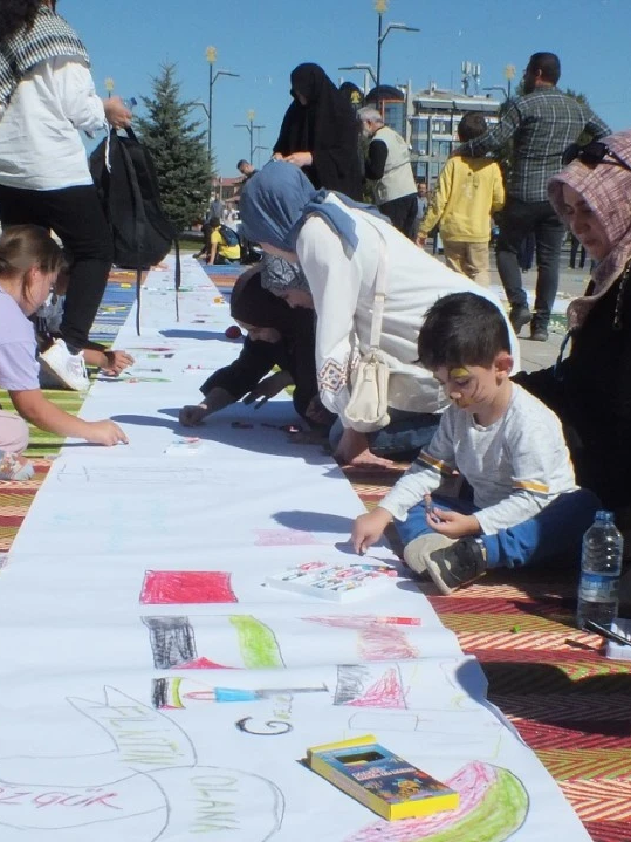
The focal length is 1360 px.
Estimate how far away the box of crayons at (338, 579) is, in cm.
322.5
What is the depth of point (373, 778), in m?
2.06
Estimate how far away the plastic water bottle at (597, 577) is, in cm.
306.8
